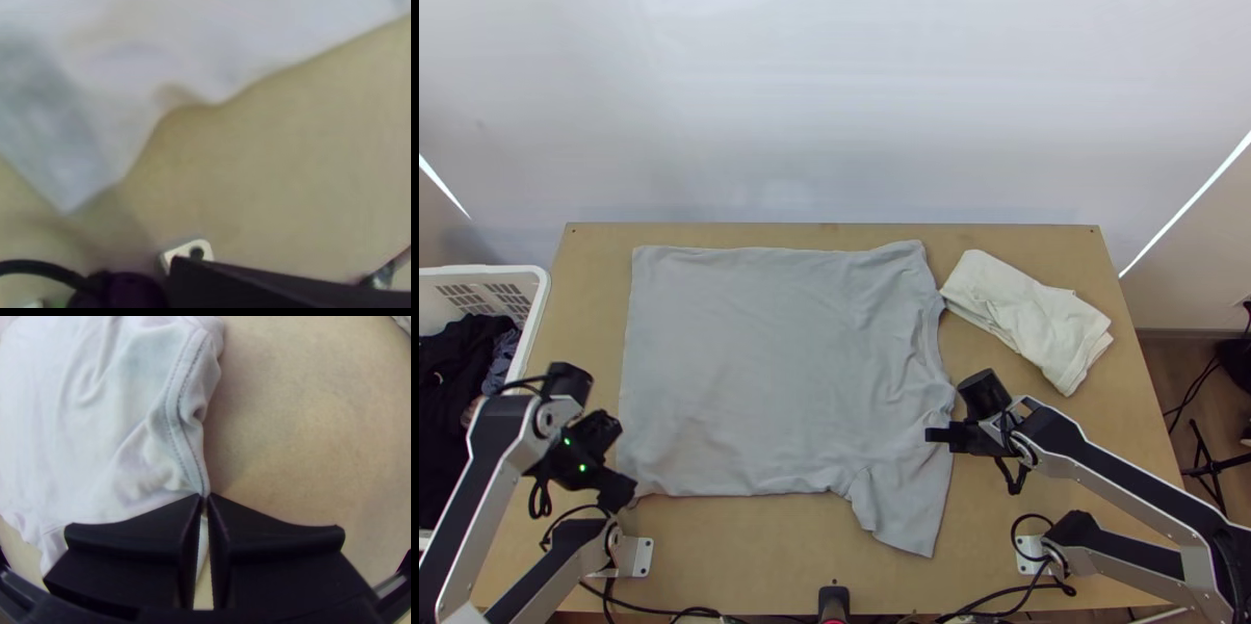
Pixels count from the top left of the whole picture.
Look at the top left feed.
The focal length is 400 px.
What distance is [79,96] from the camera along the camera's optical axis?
0.159m

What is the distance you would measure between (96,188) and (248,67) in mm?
89

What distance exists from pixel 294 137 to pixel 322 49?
4.7 cm

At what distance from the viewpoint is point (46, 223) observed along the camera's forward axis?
6.70 inches

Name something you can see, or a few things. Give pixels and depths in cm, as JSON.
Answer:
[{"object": "shirt", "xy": [67, 109], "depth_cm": 15.9}]

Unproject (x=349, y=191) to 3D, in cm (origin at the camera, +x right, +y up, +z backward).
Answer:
(9.1, -2.1, -24.0)

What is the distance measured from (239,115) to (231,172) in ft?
0.093

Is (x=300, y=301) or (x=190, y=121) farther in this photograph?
(x=190, y=121)

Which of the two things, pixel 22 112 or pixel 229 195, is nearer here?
pixel 22 112

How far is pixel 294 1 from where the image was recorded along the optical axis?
7.30 inches

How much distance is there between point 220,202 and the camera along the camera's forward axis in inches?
7.99

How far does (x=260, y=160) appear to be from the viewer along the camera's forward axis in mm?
205

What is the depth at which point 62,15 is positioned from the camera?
0.146m

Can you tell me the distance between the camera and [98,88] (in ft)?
0.529

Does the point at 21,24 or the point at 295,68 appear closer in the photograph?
the point at 21,24

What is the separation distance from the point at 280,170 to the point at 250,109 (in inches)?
1.54

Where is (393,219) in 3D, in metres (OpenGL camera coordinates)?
(0.142, -0.044, -0.270)

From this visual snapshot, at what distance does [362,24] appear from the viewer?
0.678 ft
